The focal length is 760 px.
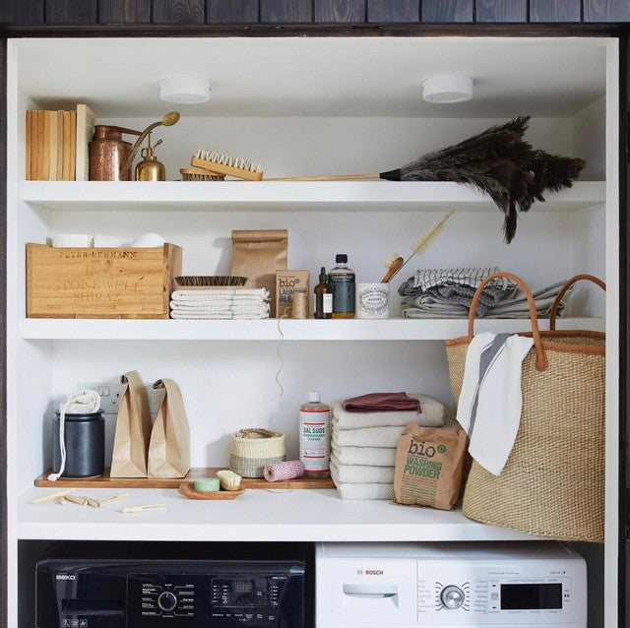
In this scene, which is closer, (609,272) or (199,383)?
(609,272)

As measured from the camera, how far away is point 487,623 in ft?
6.29

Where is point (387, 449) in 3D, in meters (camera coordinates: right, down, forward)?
(0.20, 0.38, 2.14)

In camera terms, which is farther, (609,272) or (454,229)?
(454,229)

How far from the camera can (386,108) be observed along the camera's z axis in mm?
2383

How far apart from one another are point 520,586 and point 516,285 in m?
0.84

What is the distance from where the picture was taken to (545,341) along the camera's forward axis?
77.2 inches

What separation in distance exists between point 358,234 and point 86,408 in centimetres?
101

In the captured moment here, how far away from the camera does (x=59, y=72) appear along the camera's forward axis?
203 cm

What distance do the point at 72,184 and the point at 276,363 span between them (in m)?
0.84

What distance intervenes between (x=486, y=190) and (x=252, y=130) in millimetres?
810

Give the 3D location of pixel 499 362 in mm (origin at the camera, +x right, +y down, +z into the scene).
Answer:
(453, 120, 1875)

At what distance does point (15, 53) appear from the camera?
1.73 meters

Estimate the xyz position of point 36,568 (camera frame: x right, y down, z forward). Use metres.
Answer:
(-0.71, 0.65, 1.95)

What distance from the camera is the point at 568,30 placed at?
163cm

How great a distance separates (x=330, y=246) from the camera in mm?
2488

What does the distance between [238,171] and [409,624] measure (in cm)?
130

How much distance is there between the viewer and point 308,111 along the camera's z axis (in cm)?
241

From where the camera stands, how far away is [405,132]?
97.7 inches

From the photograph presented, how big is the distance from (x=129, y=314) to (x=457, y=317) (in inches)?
37.2

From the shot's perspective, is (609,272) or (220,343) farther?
(220,343)
